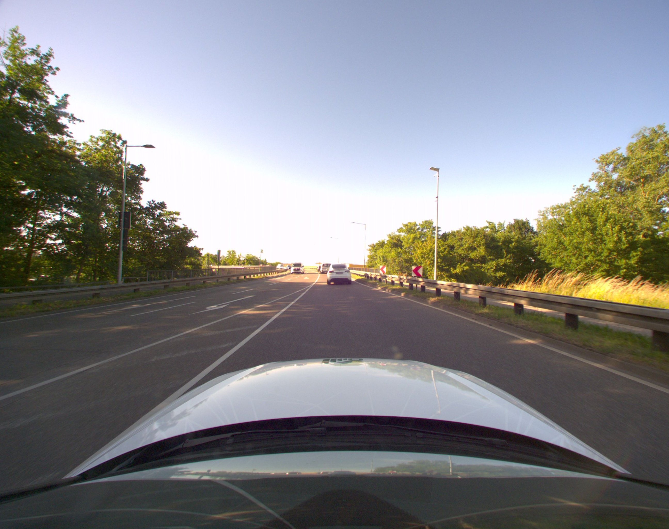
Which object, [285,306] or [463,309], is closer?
[463,309]

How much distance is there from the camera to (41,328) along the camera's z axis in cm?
664

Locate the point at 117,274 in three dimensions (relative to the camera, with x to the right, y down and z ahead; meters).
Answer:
(-13.90, 0.70, 15.69)

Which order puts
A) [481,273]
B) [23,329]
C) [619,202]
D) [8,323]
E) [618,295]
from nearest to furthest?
[23,329] → [8,323] → [618,295] → [481,273] → [619,202]

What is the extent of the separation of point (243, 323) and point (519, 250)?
153 ft

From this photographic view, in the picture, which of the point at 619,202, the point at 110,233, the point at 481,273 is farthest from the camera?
the point at 619,202

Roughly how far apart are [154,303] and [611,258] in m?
53.5

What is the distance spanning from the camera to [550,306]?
5246 millimetres

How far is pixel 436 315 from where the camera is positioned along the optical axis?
24.5 ft

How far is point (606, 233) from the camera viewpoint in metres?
30.1

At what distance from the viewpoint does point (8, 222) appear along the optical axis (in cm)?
972

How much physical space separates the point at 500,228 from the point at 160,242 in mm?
48757

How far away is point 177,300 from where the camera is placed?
1209 centimetres

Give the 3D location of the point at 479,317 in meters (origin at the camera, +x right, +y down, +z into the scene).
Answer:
(3.81, 1.44, 6.79)

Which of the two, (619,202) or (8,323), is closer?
(8,323)

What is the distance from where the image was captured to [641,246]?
31.2 metres

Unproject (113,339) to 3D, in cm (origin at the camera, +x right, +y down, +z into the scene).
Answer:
(-495, 165, 549)

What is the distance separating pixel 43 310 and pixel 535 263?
5687 centimetres

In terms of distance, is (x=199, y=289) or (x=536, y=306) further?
(x=199, y=289)

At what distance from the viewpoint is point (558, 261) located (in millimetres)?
33805

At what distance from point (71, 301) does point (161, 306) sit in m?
3.60

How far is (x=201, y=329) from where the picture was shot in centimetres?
623

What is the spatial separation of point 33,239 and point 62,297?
6513mm
